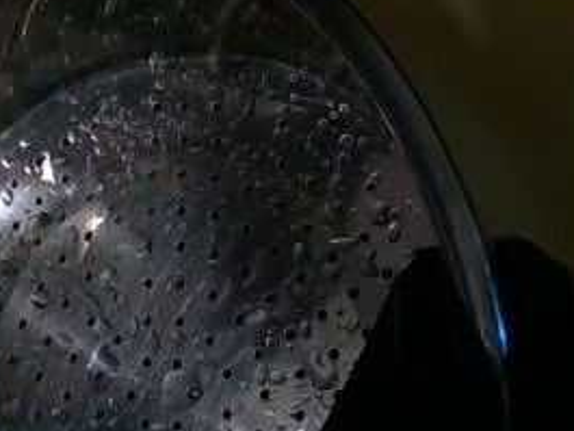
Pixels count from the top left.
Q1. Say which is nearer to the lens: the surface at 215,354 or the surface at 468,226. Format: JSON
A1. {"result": "surface at 468,226"}

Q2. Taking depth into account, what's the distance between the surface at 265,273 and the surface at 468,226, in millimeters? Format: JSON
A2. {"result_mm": 75}

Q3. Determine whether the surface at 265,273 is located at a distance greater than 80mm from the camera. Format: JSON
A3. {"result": true}

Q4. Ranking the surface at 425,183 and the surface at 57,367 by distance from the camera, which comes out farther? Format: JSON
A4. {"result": "surface at 57,367"}

